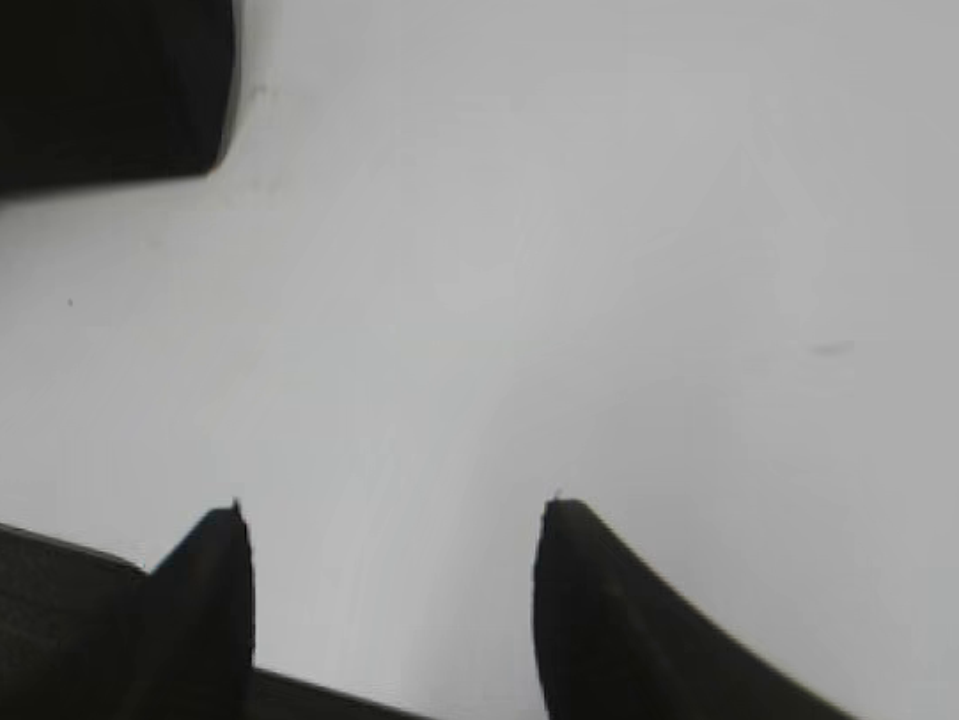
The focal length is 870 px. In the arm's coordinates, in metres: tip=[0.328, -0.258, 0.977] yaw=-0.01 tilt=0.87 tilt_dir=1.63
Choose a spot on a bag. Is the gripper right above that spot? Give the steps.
Bag: pixel (66, 96)
Where the gripper would land: (434, 712)
Gap right in the picture: about -0.144 m
Gap up in the picture: about 0.238 m
Picture right, in the arm's axes = (cos(yaw), sin(yaw)) = (cos(-0.01), sin(-0.01)) = (1.000, -0.010)
Picture up, in the arm's axes = (-sin(yaw), cos(yaw)) = (0.010, 1.000)
Move = gap right * picture right + gap up * picture up = -0.144 * (1.000, -0.010) + 0.238 * (0.010, 1.000) = (-0.142, 0.239) m
Goal = tip + move = (0.328, -0.258) + (-0.142, 0.239) = (0.186, -0.019) m
Length of the move = sqrt((-0.142)^2 + 0.239^2) = 0.278 m
Lined up (within 0.02 m)? 0.278 >= 0.02, so no
